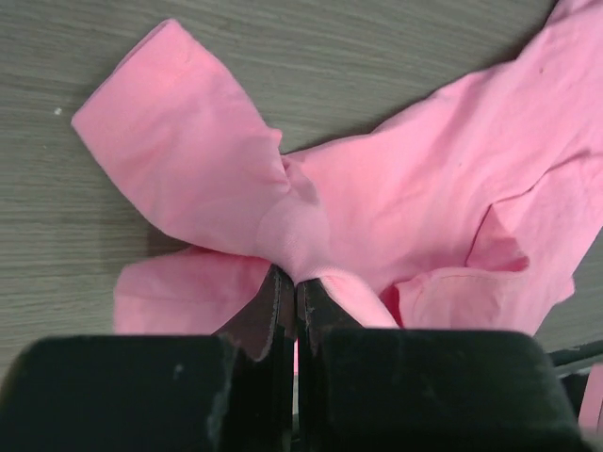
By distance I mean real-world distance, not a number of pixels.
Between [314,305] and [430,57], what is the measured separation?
236 millimetres

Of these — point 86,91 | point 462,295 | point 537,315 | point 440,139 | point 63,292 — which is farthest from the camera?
point 537,315

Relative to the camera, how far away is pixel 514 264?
317 mm

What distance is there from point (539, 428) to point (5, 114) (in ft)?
0.731

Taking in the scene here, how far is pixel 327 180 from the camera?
0.246 metres

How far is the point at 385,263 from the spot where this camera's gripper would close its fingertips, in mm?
154

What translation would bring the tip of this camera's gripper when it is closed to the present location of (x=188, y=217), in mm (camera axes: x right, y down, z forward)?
(-54, -23, 39)

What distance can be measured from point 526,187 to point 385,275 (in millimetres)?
165

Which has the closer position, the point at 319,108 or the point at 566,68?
the point at 319,108

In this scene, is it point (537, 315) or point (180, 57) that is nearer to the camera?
point (180, 57)

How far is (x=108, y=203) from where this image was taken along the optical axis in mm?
200

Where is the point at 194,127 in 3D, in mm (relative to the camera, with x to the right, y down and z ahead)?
(-56, -52, 191)

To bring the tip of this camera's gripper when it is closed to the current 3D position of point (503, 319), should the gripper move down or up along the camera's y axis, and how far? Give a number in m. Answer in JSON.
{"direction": "down", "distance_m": 0.062}

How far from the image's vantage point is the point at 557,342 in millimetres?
458

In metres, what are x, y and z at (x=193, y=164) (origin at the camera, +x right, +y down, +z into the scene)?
(-0.056, -0.033, 0.191)

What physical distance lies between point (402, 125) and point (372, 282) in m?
0.117

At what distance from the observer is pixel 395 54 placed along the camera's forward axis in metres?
0.250

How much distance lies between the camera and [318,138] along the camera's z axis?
243mm

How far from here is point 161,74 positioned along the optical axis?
18.7cm

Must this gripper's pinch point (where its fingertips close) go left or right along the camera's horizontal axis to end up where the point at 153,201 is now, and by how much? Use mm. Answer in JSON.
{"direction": "left", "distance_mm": 74}

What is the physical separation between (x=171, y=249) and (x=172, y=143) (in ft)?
0.216

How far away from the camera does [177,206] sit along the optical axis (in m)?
0.191

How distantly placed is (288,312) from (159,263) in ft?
0.429

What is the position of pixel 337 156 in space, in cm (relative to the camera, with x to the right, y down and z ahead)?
(2.3, -4.7, 24.4)

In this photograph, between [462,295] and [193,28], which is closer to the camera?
[193,28]

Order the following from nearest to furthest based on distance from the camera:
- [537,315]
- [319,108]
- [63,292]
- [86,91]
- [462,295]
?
[86,91]
[63,292]
[319,108]
[462,295]
[537,315]

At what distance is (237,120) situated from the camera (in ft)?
0.643
